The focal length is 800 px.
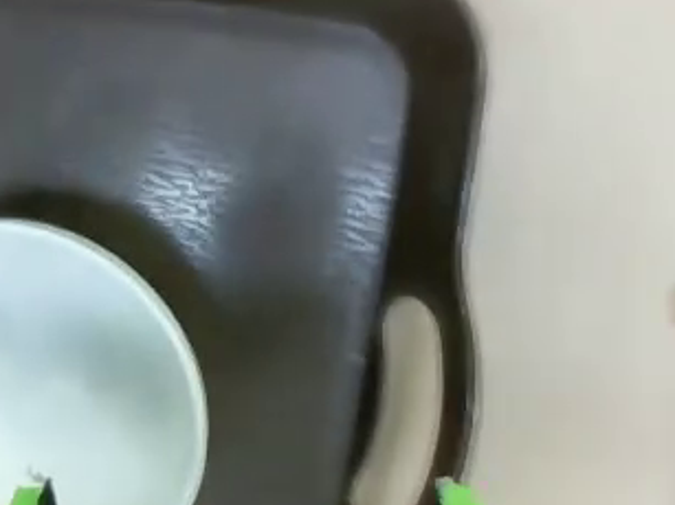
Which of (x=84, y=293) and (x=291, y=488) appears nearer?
(x=84, y=293)

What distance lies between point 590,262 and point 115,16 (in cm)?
17.9

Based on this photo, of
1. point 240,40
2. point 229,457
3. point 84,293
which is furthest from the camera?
point 229,457

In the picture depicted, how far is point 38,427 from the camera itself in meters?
0.23

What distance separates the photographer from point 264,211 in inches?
10.06

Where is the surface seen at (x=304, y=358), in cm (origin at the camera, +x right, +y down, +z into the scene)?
(-1.1, 3.5, 26.4)

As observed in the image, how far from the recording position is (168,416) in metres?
0.22

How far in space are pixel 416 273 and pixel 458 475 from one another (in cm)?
6.4

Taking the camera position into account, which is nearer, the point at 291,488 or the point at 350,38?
the point at 350,38

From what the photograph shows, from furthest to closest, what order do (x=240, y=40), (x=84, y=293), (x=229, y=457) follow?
(x=229, y=457)
(x=240, y=40)
(x=84, y=293)

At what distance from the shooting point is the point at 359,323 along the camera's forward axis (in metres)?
0.26

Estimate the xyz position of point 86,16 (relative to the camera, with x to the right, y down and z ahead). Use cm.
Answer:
(-7.9, -7.7, 24.1)

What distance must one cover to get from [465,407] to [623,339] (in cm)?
7.7

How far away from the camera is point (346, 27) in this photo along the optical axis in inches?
9.74

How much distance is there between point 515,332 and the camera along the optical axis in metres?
0.27

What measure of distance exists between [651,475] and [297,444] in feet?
0.46

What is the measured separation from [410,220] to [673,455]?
0.14 metres

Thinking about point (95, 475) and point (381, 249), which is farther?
point (381, 249)

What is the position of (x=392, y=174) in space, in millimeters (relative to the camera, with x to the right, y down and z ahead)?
(18, -25, 256)

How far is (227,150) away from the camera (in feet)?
0.82

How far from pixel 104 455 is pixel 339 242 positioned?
10.1 cm

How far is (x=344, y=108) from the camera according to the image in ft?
0.83

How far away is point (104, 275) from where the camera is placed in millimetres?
210
